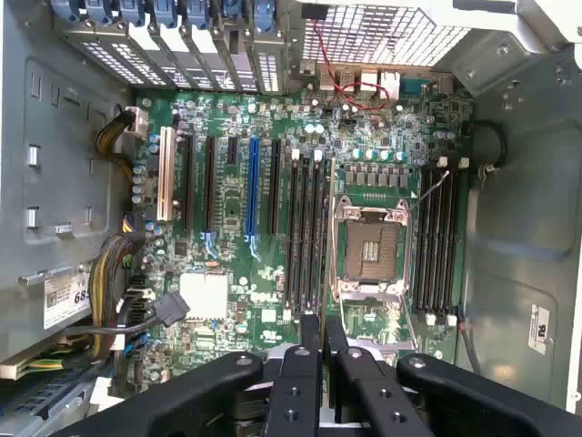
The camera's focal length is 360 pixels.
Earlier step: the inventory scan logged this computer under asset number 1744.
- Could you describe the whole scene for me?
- An open metal computer case is seen from above, with a green circuit board covered in slots, connectors and an exposed square processor socket. Bundles of cables run along the left side, and a red wire loops near the top. Black gripper parts reach in from the bottom edge.
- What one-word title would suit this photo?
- Motherboard
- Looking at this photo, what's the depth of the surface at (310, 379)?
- Somewhere near 9.3 cm.
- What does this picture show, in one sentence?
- A black robotic gripper reaches over a green motherboard inside an open metal computer case.
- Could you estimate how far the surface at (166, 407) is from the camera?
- It's about 7.9 cm away.
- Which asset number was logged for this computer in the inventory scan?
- Asset number 1744
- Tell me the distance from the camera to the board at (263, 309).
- I'd estimate 34.4 cm.
